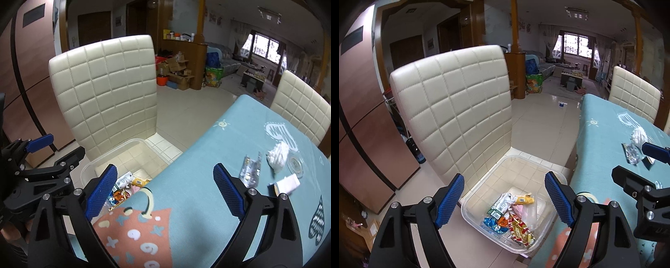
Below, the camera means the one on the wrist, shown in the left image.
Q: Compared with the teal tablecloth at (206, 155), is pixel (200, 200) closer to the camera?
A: Yes
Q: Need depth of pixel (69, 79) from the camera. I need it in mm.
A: Around 277 mm
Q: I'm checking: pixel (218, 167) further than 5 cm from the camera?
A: Yes
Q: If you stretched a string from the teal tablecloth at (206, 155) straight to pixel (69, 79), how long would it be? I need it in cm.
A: Around 42.2 cm
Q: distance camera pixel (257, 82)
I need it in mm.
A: Around 2225 mm
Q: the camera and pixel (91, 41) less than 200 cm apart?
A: No
